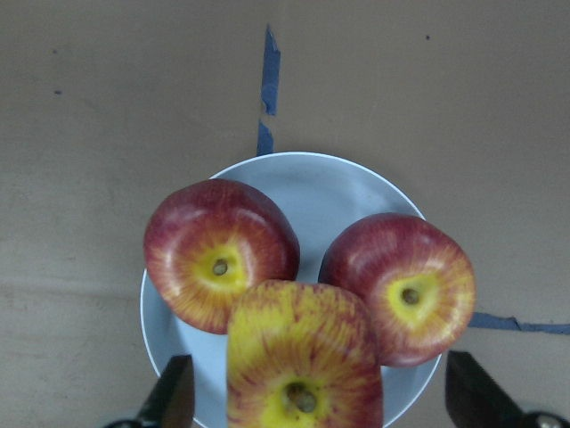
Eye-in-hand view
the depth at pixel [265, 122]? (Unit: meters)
0.252 m
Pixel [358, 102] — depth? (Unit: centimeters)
25.2 cm
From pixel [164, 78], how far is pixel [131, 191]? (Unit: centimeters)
7.1 cm
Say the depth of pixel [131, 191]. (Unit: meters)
0.253 m
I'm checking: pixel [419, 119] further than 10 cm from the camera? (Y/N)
Y
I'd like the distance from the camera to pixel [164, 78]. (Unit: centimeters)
24.8 cm
